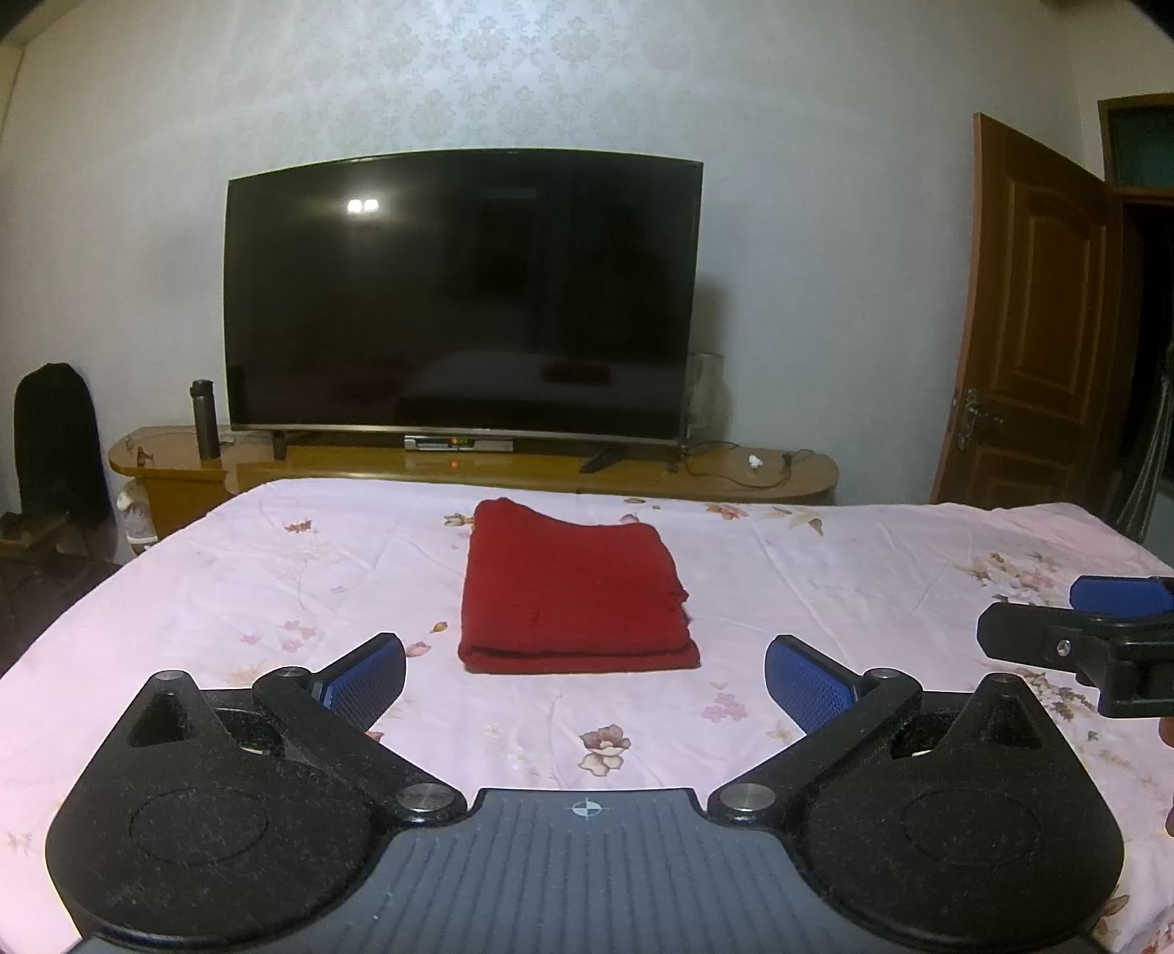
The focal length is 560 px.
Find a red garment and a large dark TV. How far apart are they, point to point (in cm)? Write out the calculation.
Red garment: pixel (573, 591), depth ≈ 58.7 cm
Large dark TV: pixel (463, 294), depth ≈ 118.2 cm
Difference across the image ≈ 62.3 cm
Depth difference = 118.2 - 58.7 = 59.5 cm
Total distance = sqrt(difference across the image^2 + depth difference^2) = sqrt(62.3^2 + 59.5^2) = 86.1 cm
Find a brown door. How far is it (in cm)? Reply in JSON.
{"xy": [1028, 323], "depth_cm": 127.1}
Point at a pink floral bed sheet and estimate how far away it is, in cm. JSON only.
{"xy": [309, 588], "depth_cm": 59.3}
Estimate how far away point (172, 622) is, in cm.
48.8
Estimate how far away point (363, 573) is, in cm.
64.1
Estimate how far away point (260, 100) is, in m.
1.111
